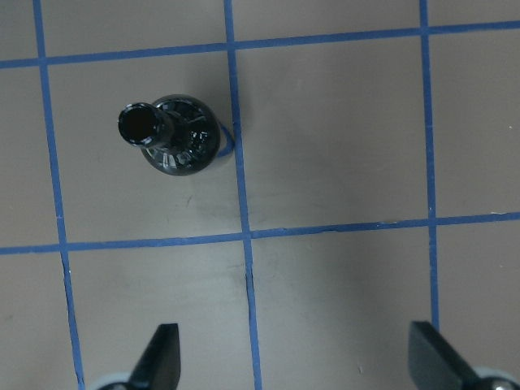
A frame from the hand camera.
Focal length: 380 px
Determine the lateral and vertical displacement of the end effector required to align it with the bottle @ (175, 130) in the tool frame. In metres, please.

It's 0.074 m left and 0.093 m up in the gripper's frame.

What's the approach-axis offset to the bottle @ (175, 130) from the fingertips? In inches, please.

4.6 in forward.

